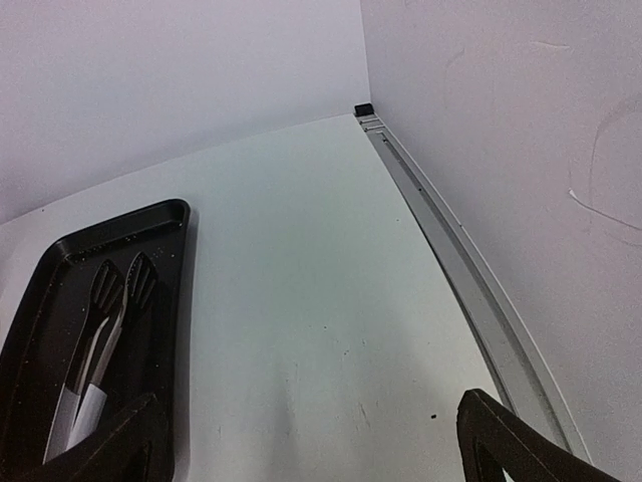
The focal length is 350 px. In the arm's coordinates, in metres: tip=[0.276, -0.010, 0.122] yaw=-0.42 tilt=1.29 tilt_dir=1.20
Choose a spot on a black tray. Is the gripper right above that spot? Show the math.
Black tray: at (36, 355)
Going straight down, the gripper lands at: (348, 476)
Offset right in the picture: about -0.331 m
Offset up in the picture: about 0.093 m
Picture right, in the arm's axes = (cos(yaw), sin(yaw)) = (cos(-0.42), sin(-0.42)) = (0.913, -0.408)
Picture up, in the arm's axes = (-sin(yaw), cos(yaw)) = (0.408, 0.913)
Move = offset right * picture right + offset up * picture up = -0.331 * (0.913, -0.408) + 0.093 * (0.408, 0.913) = (-0.264, 0.220) m
New position = tip + move = (0.276, -0.010) + (-0.264, 0.220) = (0.012, 0.210) m
Distance to move = sqrt((-0.264)^2 + 0.220^2) = 0.344 m
Lined up (within 0.02 m)? 0.344 >= 0.02, so no
